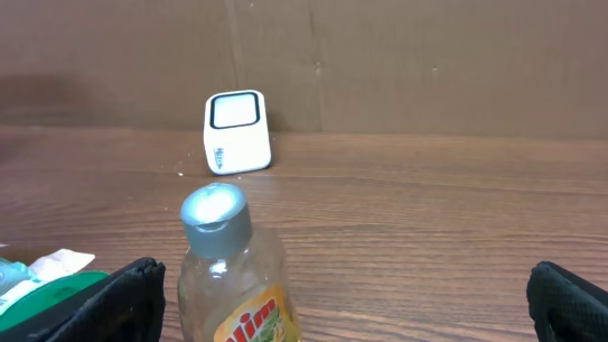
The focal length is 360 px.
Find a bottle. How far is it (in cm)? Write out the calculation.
Pixel: (237, 313)
Edges: (181, 265), (284, 265)
Size in pixels = 284 - 181 = 103 px
Actual size ≈ 5.3 cm
Depth = focal length * actual size / size in pixels = 360 * 5.3 / 103 = 18.5 cm
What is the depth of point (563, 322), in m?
0.08
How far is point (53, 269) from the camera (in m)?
0.35
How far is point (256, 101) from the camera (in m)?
0.56
